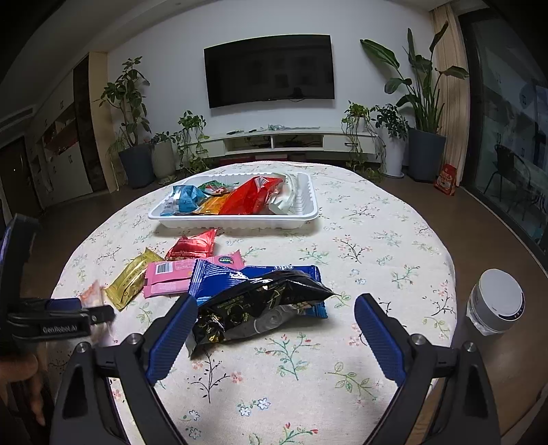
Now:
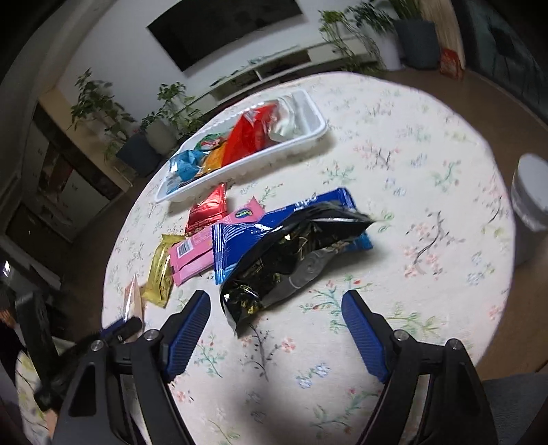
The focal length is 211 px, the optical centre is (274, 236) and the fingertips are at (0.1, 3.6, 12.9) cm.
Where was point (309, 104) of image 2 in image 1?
[309, 189]
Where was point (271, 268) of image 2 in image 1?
[242, 308]
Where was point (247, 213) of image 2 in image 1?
[229, 261]
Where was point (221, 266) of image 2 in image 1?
[194, 295]
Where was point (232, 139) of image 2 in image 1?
[236, 195]
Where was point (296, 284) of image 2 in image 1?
[257, 329]
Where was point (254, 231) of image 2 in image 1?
[234, 276]
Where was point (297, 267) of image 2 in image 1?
[263, 314]
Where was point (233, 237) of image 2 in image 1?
[214, 274]
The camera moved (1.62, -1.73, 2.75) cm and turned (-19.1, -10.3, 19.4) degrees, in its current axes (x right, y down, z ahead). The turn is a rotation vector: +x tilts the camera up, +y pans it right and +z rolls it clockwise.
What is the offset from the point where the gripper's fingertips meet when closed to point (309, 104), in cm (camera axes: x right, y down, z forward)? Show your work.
Match in image 1: (309, 189)
Lens distortion: too large to triangulate
Estimated depth ~ 24.3 cm
Right of the camera ~ 4.7 cm
Down from the camera ~ -18.1 cm
Offset = (right, down, depth) - fingertips = (4.7, -18.1, 24.3) - (0.1, 3.6, 12.9) = (4.6, -21.7, 11.4) cm
Would the fingertips close on that exact spot? no
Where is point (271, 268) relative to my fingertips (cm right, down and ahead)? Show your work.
Match in image 1: (242, 308)
Lens distortion: too large to triangulate
Estimated depth ~ 13.2 cm
Right of the camera = (x - centre x) * depth / focal length = (271 - 274) * 13.2 / 211 = -0.2 cm
Down from the camera = (y - centre y) * depth / focal length = (268 - 236) * 13.2 / 211 = 2.0 cm
Offset = (right, down, depth) - fingertips = (-0.2, 2.0, 13.2) - (0.1, 3.6, 12.9) = (-0.3, -1.6, 0.3) cm
Would the fingertips close on that exact spot? maybe
